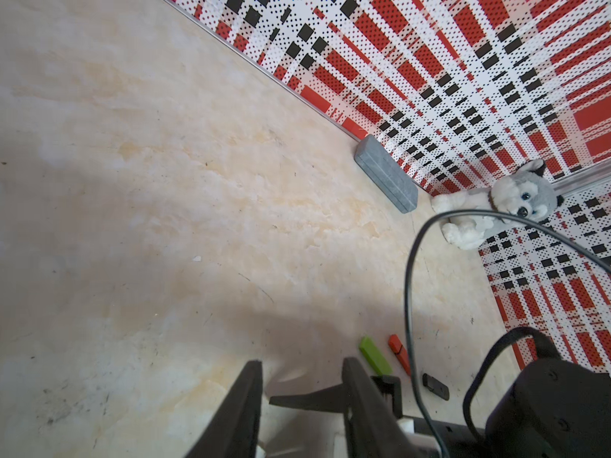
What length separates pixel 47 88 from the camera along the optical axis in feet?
0.693

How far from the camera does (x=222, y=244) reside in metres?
0.259

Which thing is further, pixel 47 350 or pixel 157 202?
pixel 157 202

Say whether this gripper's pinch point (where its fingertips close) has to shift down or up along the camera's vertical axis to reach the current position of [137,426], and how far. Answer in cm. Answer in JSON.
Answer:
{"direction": "down", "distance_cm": 7.4}

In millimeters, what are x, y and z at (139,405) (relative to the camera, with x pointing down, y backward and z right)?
(113, -176, -114)

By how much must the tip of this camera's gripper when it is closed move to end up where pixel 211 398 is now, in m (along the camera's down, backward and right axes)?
(0.076, -0.108, -0.073)

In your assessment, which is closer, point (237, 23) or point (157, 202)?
point (157, 202)

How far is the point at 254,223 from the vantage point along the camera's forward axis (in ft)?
0.968

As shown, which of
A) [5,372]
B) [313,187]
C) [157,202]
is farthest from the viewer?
[313,187]

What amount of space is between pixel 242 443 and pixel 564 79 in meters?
0.728

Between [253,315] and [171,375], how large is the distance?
0.268 ft

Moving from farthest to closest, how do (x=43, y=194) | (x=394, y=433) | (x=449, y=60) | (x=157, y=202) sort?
(x=449, y=60) → (x=157, y=202) → (x=43, y=194) → (x=394, y=433)

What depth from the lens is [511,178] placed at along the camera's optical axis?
22.19 inches

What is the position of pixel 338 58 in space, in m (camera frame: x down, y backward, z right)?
(-0.285, -0.459, 0.059)

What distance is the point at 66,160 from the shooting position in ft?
0.659

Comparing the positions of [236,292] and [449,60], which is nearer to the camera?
[236,292]

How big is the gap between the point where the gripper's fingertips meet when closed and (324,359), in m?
0.210

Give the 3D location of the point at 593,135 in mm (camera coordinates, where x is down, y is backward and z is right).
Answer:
(-201, -595, 656)

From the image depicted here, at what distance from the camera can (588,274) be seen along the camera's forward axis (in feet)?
2.140

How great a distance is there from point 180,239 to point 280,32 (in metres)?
0.374

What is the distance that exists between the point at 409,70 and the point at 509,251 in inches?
24.71

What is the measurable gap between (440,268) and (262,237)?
43.8cm

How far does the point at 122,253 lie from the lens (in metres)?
0.202

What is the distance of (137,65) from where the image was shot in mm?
275

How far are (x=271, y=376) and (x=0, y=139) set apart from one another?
0.897ft

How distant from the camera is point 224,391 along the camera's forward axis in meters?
0.212

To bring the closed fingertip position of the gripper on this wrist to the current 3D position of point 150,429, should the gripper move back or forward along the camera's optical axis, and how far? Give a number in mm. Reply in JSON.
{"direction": "forward", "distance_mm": 79}
